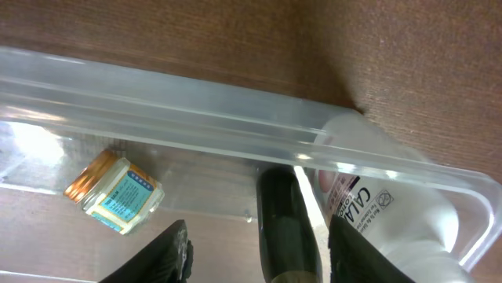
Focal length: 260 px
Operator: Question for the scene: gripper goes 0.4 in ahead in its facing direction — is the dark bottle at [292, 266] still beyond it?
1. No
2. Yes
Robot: 2
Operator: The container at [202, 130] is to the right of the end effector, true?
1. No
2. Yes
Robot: 1
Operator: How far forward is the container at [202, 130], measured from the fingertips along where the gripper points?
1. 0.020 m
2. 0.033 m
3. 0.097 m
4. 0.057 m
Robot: 3
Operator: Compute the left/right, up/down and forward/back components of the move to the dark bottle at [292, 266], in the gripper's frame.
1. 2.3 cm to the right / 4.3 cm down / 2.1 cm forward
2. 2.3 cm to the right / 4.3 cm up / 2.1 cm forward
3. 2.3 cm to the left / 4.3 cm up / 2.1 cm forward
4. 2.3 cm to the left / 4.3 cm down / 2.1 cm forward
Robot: 1
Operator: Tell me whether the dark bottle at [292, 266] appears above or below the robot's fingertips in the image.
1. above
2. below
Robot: 2
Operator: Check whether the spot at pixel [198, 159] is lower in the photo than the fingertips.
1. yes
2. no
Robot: 2
